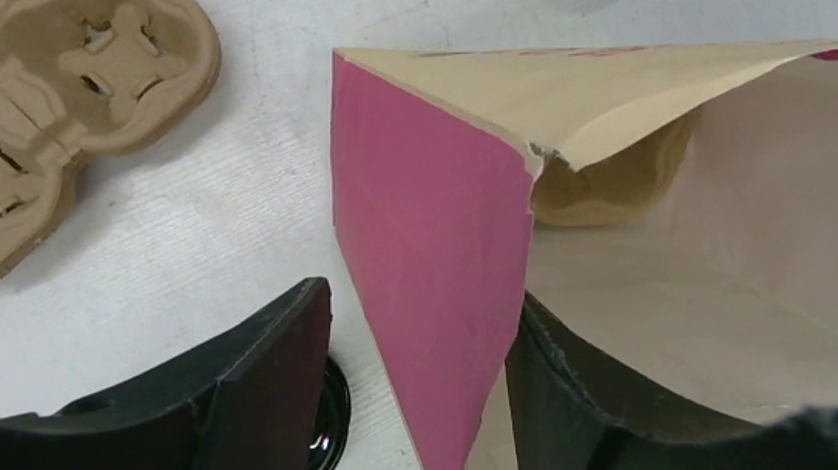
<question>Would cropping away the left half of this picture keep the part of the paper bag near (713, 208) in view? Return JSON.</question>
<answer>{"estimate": "yes"}</answer>
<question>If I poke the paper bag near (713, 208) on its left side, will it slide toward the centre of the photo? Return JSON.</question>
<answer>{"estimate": "no"}</answer>
